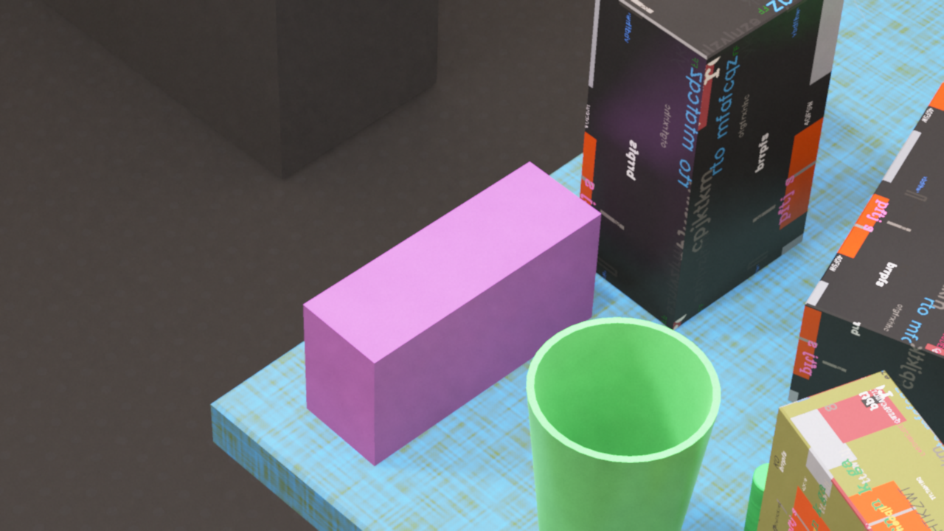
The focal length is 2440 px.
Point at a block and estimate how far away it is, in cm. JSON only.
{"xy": [449, 311], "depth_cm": 105.6}
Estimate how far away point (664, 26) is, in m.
1.04
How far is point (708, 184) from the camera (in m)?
1.09
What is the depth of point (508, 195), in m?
1.11
